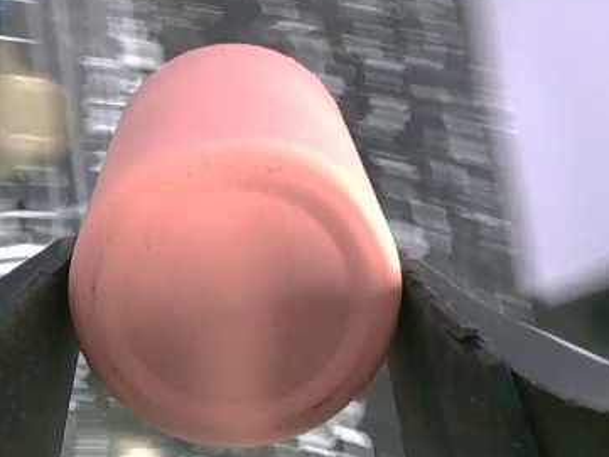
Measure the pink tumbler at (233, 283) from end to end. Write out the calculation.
True size ≈ 8.0 cm
Opposite edges: (147, 79), (296, 431)
Size in pixels = √((296 - 147)² + (431 - 79)²) = 382 px
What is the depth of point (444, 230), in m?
0.771
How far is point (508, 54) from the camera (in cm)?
96.0
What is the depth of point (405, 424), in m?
0.119
